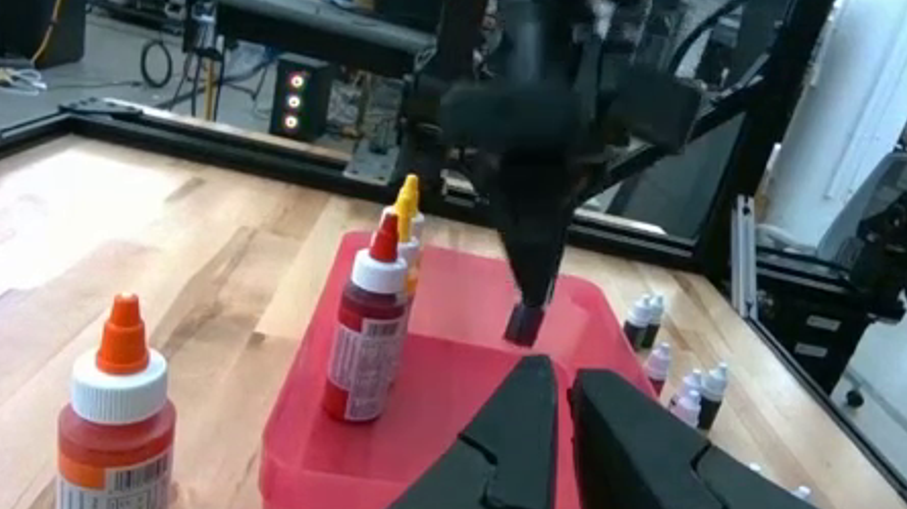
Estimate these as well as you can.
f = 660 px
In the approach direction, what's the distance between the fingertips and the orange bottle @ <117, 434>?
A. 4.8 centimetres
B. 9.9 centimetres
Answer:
B. 9.9 centimetres
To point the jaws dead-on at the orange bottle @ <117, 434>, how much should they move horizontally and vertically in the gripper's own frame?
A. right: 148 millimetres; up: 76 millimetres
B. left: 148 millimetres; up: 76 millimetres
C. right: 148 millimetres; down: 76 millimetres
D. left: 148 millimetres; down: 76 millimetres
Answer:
D. left: 148 millimetres; down: 76 millimetres
